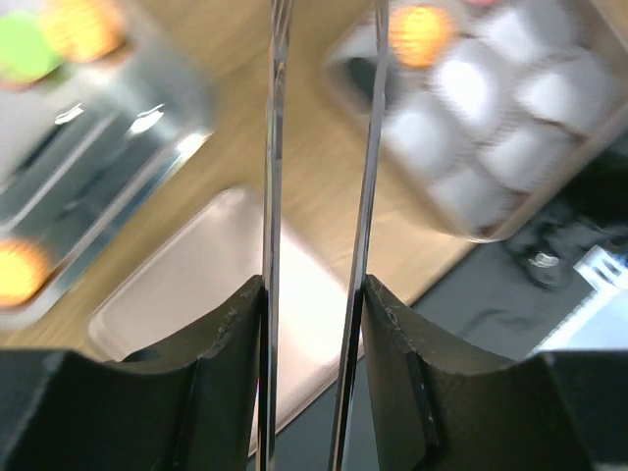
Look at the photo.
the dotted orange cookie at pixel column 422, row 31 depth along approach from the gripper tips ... 24.2 centimetres
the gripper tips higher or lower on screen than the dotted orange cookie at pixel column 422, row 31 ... lower
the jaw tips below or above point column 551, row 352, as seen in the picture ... above
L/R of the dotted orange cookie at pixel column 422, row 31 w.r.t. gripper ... right
